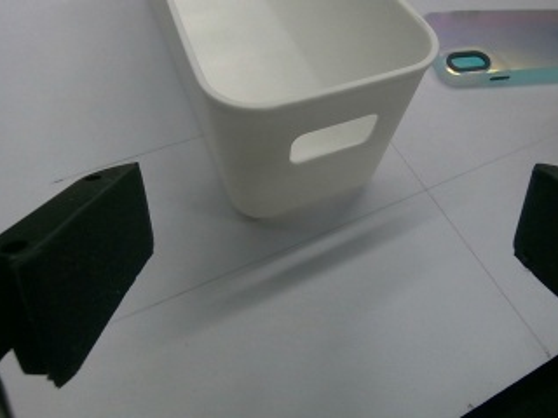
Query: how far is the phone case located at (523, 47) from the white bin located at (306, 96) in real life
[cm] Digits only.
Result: 25.6
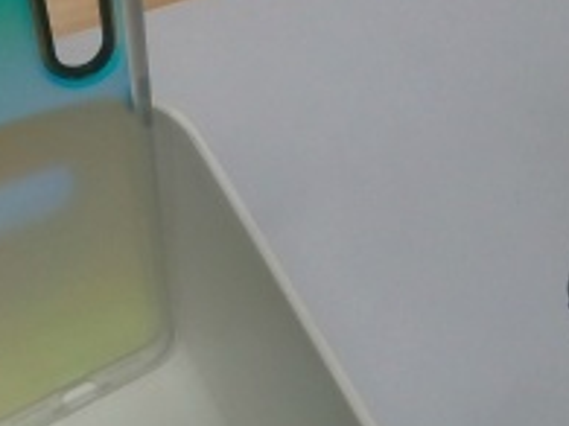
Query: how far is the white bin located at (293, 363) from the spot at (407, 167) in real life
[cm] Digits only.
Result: 16.6
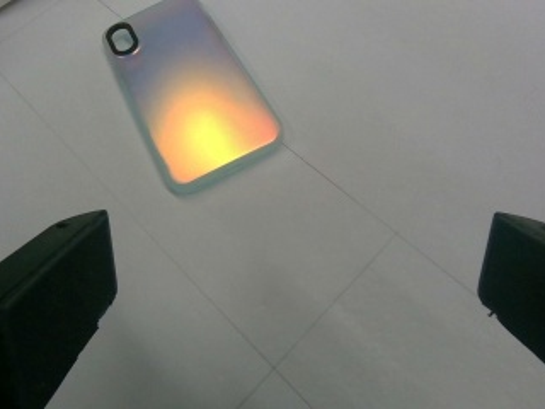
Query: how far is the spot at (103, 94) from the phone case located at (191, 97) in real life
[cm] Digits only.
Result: 6.4
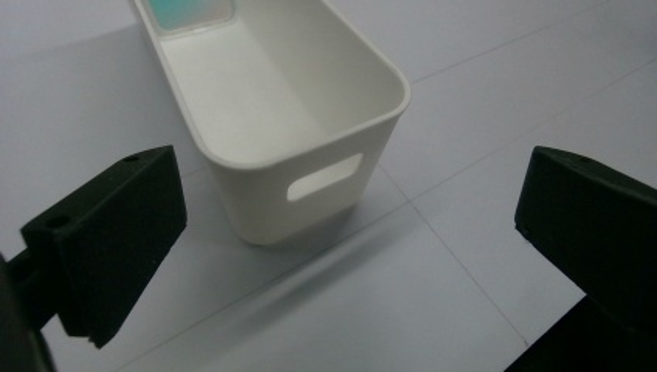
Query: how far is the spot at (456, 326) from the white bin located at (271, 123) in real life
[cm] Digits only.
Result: 18.5
